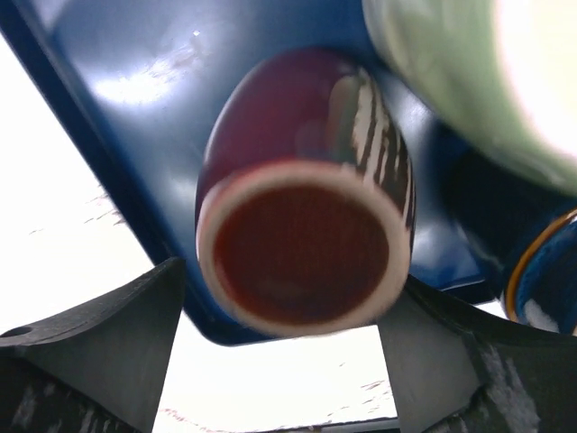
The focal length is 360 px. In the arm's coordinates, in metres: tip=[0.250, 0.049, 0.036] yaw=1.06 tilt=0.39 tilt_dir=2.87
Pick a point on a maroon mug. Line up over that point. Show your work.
Maroon mug: pixel (305, 196)
Going straight down, the gripper lands at: (283, 235)
Gap right in the image ~ 0.014 m
Gap up in the image ~ 0.054 m
Image right, in the arm's axes = (cos(yaw), sin(yaw)) = (cos(1.06), sin(1.06)) = (0.489, 0.872)
Image up, in the arm's axes = (-sin(yaw), cos(yaw)) = (-0.872, 0.489)
Move = gap right * image right + gap up * image up = 0.014 * (0.489, 0.872) + 0.054 * (-0.872, 0.489) = (-0.040, 0.039) m
New position = tip + move = (0.250, 0.049) + (-0.040, 0.039) = (0.210, 0.088) m
Length of the move = sqrt((-0.040)**2 + 0.039**2) = 0.056 m
Lined up to begin with (within 0.02 m)? 0.056 >= 0.02, so no
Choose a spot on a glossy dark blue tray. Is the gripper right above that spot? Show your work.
Glossy dark blue tray: pixel (137, 76)
Going straight down, the gripper lands at: (283, 235)
Gap right in the image ~ -0.055 m
Gap up in the image ~ 0.072 m
Image right, in the arm's axes = (cos(yaw), sin(yaw)) = (cos(1.06), sin(1.06)) = (0.489, 0.872)
Image up, in the arm's axes = (-sin(yaw), cos(yaw)) = (-0.872, 0.489)
Move = gap right * image right + gap up * image up = -0.055 * (0.489, 0.872) + 0.072 * (-0.872, 0.489) = (-0.090, -0.013) m
New position = tip + move = (0.250, 0.049) + (-0.090, -0.013) = (0.160, 0.036) m
Length of the move = sqrt((-0.090)**2 + (-0.013)**2) = 0.091 m
Lined up (within 0.02 m)? 0.091 >= 0.02, so no
